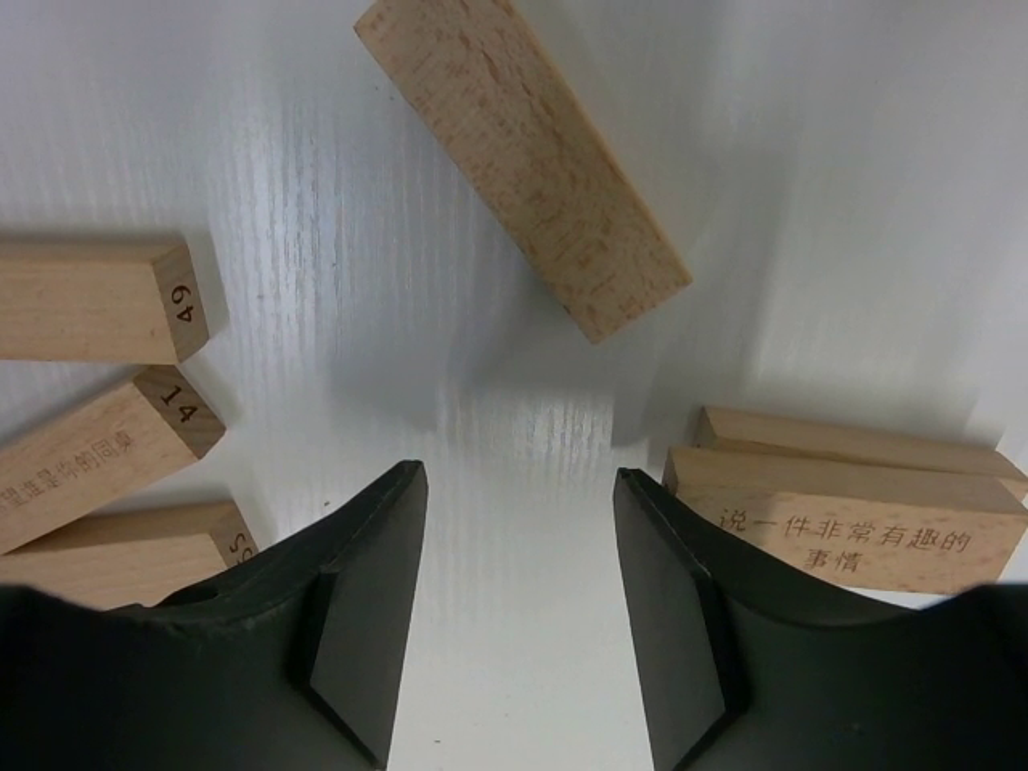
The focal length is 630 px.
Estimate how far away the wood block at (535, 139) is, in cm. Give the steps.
Real size ≈ 2.4 cm
Opposite edges: (474, 186), (579, 107)
Size in the image = sqrt((579 - 474)^2 + (186 - 107)^2) = 131 px
Distance = focal length * real size / size in the image = 630 * 2.4 / 131 = 11.5 cm
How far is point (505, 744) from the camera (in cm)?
21.9
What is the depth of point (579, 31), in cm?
11.8
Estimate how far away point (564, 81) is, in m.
0.112
